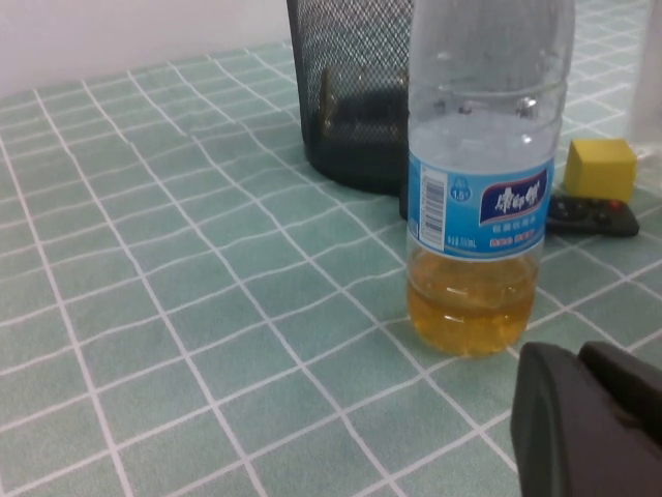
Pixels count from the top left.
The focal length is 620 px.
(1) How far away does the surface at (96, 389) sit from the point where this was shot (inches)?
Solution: 12.5 inches
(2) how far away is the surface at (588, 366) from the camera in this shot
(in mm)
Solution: 99 millimetres
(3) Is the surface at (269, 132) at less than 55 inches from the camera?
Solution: Yes
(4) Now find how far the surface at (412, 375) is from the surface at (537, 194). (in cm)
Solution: 10.7 centimetres
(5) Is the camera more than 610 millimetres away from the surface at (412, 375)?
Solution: No
